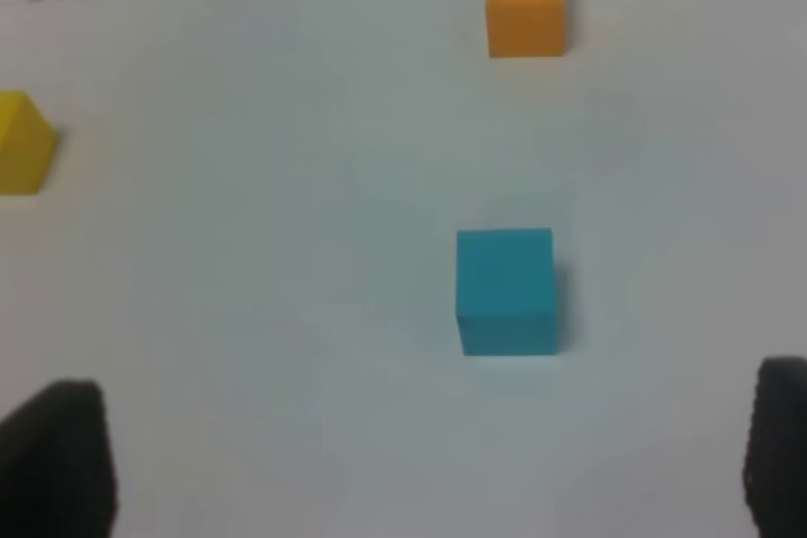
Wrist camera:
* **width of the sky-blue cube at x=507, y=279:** 3.9 centimetres
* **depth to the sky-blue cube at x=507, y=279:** 36.0 centimetres
